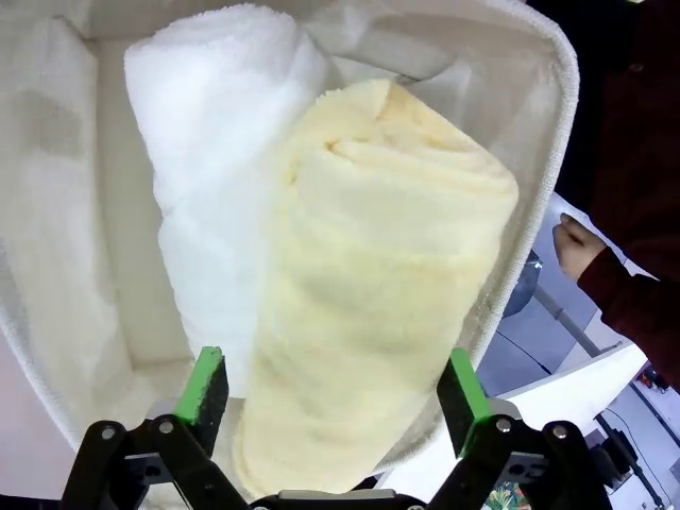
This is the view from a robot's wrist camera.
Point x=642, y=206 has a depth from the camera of 0.286 m.
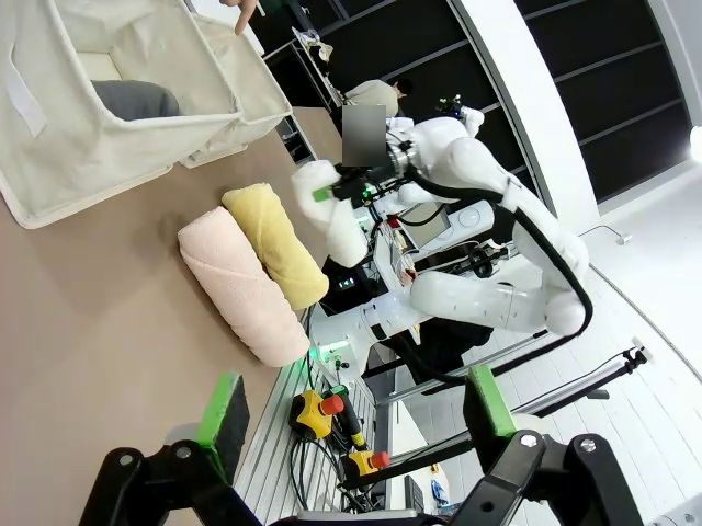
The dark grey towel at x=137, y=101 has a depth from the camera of 0.357 m.
